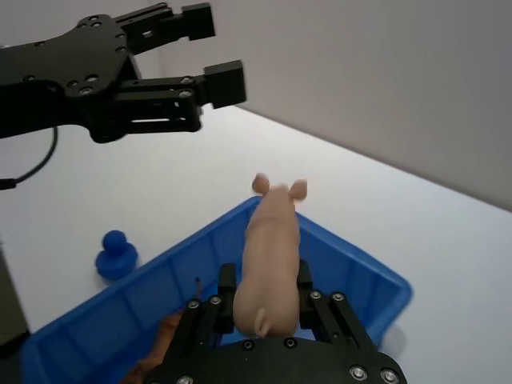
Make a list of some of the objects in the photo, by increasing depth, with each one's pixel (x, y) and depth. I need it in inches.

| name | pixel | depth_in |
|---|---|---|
| brown toy animal | [266, 299] | 4.7 |
| blue plastic bin | [98, 342] | 10.2 |
| blue knob toy | [118, 258] | 13.8 |

